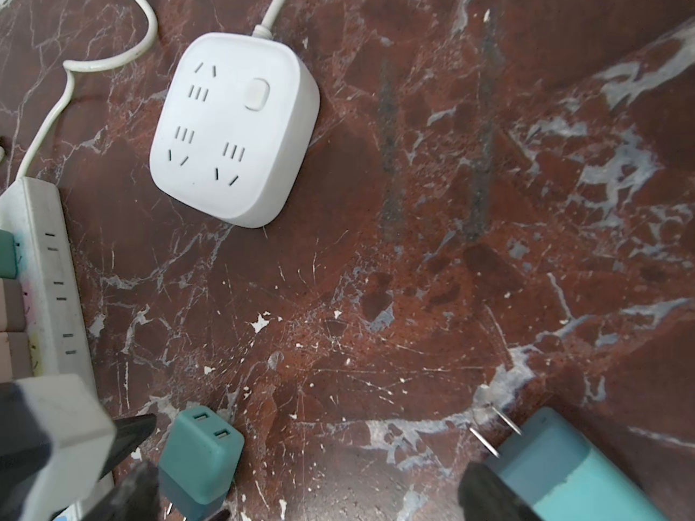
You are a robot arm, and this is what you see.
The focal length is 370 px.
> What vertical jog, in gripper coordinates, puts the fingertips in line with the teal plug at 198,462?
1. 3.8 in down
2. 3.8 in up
1.
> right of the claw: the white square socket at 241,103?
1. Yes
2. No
2.
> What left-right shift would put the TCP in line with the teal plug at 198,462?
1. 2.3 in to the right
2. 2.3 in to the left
2.
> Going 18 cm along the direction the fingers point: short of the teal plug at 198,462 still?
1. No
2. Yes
1.
